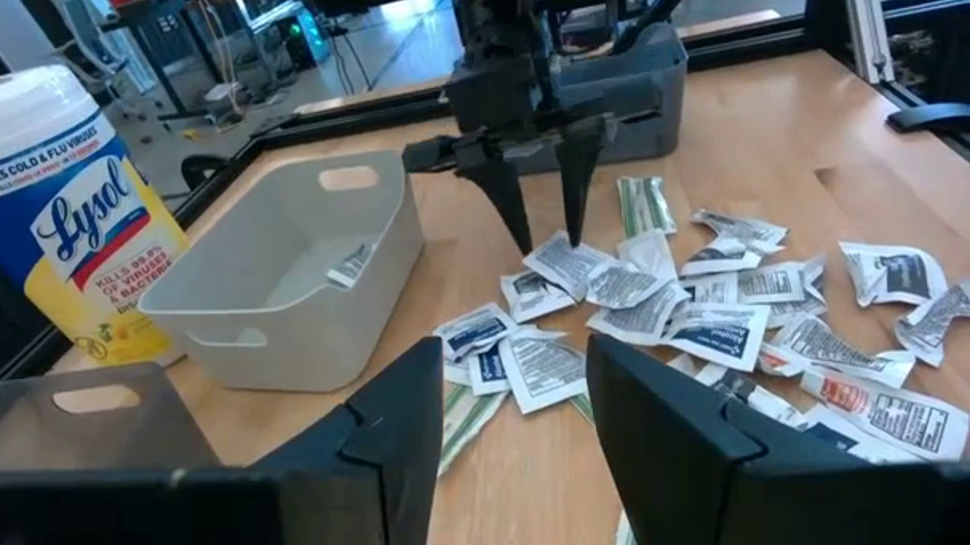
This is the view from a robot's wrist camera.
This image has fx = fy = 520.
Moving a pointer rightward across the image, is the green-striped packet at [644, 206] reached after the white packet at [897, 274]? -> no
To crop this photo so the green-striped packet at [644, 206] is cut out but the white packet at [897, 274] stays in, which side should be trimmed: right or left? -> left
